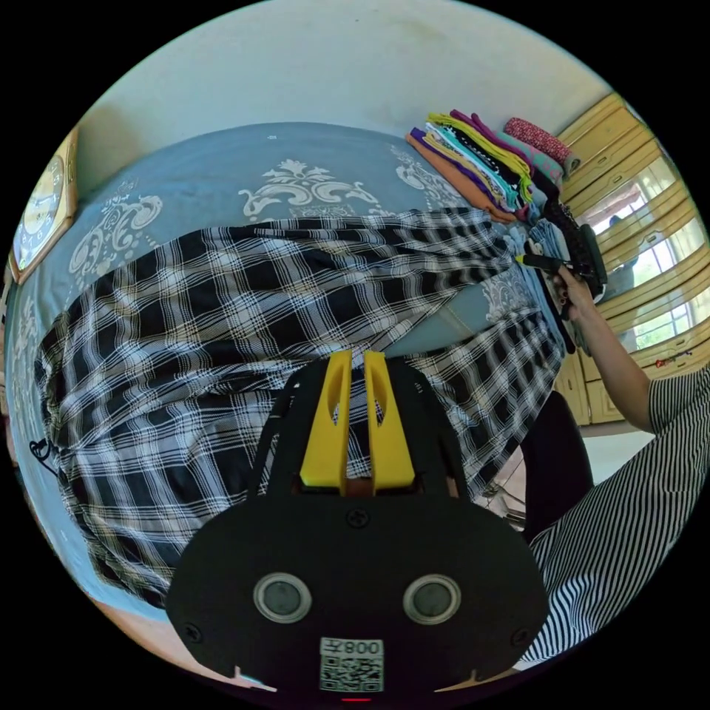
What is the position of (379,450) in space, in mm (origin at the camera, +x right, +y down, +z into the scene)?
(7, 32, 70)

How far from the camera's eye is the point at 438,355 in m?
0.273

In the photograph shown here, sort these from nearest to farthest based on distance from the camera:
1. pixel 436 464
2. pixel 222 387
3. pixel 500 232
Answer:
pixel 436 464
pixel 222 387
pixel 500 232

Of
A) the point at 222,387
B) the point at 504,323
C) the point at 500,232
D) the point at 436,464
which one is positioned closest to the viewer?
the point at 436,464

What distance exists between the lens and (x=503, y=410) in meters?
0.293

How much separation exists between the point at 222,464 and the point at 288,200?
1.210 feet

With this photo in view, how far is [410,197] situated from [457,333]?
324 mm

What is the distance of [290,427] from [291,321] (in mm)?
170

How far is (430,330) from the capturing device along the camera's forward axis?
284 mm

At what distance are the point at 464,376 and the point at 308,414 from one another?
26.3cm

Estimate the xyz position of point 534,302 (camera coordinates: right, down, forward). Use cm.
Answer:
(48.5, -16.2, 43.7)

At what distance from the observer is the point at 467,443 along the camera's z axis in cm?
25.6

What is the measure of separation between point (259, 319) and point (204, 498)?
200 millimetres

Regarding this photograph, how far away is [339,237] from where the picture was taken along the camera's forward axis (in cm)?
27.2

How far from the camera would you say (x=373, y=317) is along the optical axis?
25.8cm

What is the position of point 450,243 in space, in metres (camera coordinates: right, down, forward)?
(0.185, -0.239, 0.358)

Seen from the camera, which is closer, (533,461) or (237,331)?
(237,331)

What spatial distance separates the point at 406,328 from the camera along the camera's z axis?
271 millimetres

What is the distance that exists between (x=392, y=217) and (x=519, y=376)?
1.262 ft

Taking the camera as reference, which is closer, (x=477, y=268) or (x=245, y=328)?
(x=245, y=328)

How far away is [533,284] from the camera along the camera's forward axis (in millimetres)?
435

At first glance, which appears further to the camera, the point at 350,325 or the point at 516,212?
the point at 516,212

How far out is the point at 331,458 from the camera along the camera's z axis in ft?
0.219
